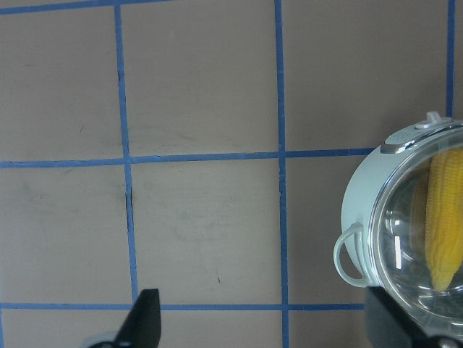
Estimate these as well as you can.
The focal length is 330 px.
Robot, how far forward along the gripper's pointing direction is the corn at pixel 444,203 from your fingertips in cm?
24.3
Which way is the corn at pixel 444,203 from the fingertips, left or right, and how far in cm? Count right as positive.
24.2
